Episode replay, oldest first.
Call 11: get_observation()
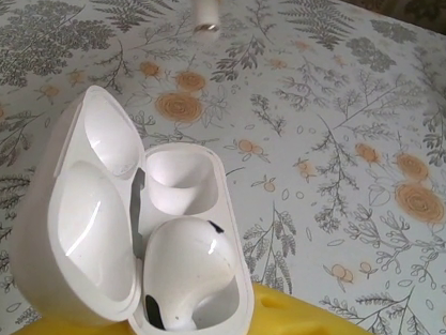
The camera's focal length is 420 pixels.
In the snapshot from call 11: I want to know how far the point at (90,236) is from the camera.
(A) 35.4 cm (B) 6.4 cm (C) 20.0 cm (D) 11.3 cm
(B)
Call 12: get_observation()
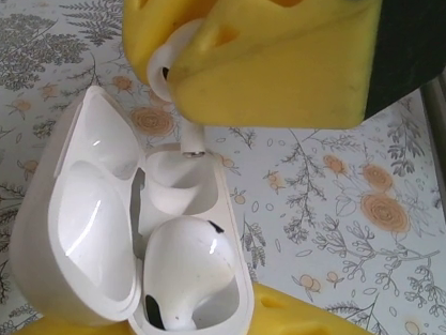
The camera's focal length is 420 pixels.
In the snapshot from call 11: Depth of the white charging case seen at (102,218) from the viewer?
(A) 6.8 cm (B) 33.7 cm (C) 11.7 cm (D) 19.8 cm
(A)
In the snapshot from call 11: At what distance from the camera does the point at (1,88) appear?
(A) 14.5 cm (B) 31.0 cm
(B)
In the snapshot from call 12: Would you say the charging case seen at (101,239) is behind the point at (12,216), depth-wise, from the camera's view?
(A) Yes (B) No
(B)
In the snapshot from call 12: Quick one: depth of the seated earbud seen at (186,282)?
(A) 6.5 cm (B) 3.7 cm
(A)
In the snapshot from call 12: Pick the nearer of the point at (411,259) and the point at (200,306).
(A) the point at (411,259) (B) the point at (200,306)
(B)
